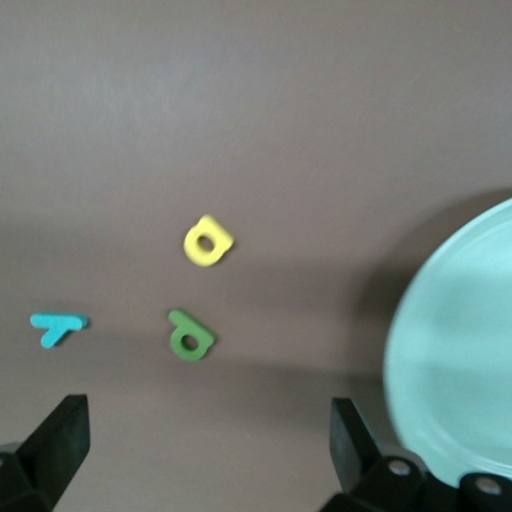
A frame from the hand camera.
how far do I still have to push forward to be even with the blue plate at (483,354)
7.6 centimeters
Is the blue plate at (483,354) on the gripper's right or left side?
right
